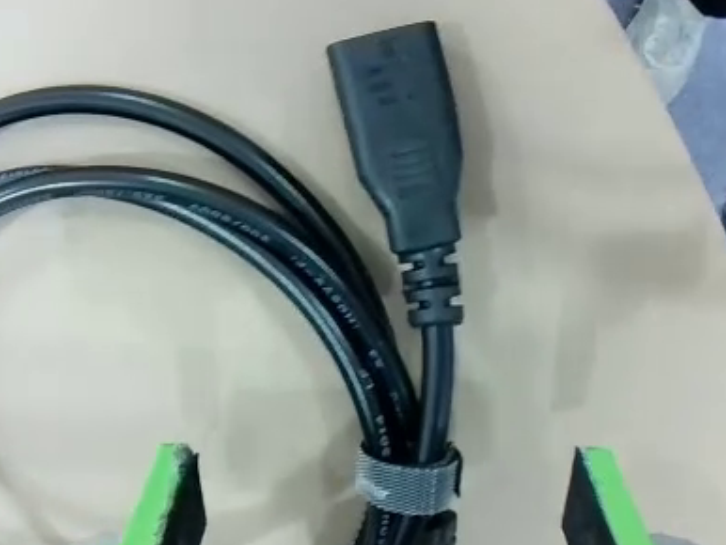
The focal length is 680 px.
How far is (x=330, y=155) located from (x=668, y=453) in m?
0.12

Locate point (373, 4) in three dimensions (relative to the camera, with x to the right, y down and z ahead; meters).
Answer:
(0.002, -0.057, 0.138)

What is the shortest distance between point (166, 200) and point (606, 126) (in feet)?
0.32

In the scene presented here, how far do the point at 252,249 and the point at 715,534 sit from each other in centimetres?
15.2

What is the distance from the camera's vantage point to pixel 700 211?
5.87 inches

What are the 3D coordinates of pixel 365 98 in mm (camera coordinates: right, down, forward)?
(1, -34, 130)

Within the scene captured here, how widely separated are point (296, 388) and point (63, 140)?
3.12 inches

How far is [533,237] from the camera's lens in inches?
5.89

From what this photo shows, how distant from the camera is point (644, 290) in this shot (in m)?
0.15

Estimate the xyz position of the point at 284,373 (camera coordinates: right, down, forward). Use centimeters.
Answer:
(-1.8, 2.3, 15.7)

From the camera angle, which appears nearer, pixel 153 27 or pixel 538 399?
pixel 153 27

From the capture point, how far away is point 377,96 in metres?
0.13

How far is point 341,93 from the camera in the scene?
0.429 ft

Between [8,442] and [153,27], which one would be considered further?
[8,442]

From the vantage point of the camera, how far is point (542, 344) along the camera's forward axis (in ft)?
0.51

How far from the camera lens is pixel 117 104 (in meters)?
0.14

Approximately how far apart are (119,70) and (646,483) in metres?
0.17

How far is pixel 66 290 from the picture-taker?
5.97 inches

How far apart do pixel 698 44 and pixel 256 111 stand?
95.5 centimetres

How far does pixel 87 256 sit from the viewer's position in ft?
0.49

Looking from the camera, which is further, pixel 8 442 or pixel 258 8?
pixel 8 442
